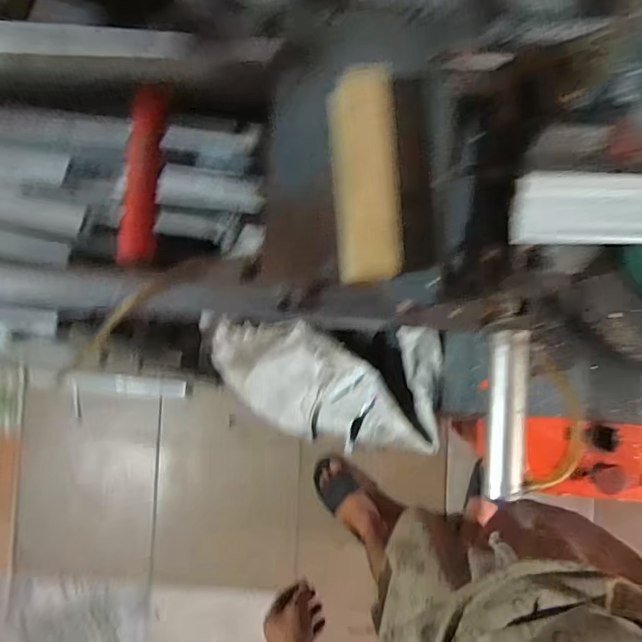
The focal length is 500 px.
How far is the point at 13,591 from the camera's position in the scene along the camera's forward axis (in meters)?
1.539

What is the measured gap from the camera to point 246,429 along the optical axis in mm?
1536

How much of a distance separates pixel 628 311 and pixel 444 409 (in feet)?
1.133

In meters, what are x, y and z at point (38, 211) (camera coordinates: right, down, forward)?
(-0.419, -0.154, 0.808)

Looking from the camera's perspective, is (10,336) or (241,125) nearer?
(241,125)

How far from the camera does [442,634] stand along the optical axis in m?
0.469

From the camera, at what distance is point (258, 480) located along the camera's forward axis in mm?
1497

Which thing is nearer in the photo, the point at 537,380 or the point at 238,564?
the point at 537,380

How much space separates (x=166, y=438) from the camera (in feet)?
5.203

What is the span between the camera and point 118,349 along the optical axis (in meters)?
1.037

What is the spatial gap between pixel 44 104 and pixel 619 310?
0.850 meters

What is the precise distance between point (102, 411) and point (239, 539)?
2.011 feet

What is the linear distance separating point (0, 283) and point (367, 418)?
653 mm

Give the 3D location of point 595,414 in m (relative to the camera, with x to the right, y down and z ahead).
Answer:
(0.376, 0.130, 0.648)

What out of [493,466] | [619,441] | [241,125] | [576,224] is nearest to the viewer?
[493,466]

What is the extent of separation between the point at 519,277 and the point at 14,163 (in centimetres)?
75.4

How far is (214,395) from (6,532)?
0.798 meters

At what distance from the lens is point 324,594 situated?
4.705ft

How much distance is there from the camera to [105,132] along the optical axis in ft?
2.818

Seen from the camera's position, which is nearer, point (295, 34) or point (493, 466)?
point (493, 466)

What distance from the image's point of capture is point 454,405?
0.864 meters

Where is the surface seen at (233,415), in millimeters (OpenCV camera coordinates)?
(-267, 304, 1538)

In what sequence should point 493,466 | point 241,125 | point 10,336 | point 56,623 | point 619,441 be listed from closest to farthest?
point 493,466 → point 619,441 → point 241,125 → point 10,336 → point 56,623
